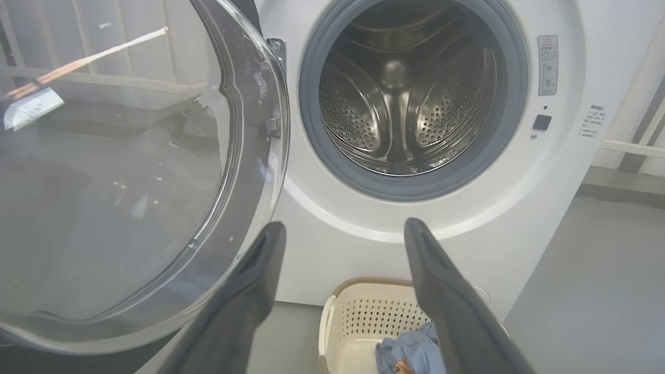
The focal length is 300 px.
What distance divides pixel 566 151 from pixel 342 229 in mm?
366

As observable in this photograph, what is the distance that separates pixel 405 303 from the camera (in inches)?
22.67

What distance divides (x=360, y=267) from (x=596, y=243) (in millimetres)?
887

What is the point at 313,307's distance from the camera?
650 millimetres

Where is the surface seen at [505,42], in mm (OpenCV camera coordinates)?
(226, -188, 371)

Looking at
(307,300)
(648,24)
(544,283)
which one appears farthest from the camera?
(544,283)

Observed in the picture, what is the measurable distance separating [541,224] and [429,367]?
11.50 inches

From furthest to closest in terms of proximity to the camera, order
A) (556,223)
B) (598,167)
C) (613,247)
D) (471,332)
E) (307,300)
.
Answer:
(598,167) → (613,247) → (307,300) → (556,223) → (471,332)

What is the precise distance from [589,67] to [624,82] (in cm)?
5.6

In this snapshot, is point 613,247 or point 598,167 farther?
point 598,167

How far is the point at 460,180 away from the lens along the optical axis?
480 mm

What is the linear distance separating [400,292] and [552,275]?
1.689ft

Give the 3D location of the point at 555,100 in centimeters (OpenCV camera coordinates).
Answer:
(31.5, -12.2, 40.0)

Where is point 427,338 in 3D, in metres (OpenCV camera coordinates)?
(0.160, 0.257, 0.509)

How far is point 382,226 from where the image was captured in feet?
1.768

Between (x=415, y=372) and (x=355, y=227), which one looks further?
(x=355, y=227)

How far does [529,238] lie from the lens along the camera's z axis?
1.634ft

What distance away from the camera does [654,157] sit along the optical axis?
1.193 m

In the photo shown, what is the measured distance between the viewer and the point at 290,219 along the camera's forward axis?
52.5cm

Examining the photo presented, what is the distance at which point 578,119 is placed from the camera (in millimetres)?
394

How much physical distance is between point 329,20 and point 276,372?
22.03 inches

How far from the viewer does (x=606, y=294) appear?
0.732 meters

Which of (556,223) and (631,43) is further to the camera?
(556,223)
